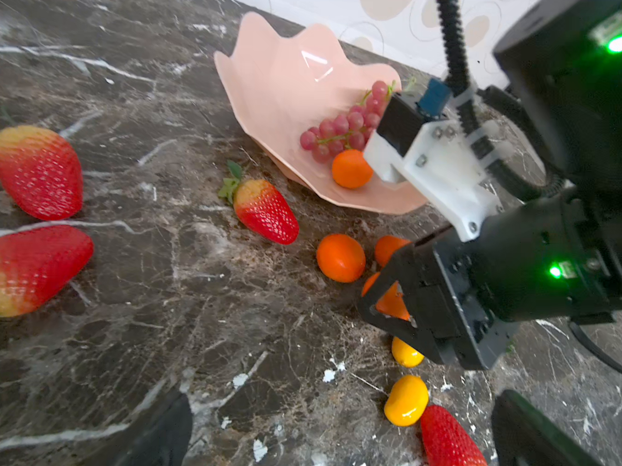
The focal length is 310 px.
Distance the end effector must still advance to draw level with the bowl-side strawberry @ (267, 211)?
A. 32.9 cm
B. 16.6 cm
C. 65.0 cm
B. 16.6 cm
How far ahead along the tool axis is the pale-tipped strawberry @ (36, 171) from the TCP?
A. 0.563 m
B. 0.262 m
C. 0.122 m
C. 0.122 m
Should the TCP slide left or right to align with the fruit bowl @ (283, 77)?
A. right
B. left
B. left
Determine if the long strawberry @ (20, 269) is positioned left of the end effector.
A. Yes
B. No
A. Yes
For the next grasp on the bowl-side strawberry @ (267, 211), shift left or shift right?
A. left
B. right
A. left
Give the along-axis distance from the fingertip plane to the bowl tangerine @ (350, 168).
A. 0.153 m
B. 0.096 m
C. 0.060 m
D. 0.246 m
D. 0.246 m
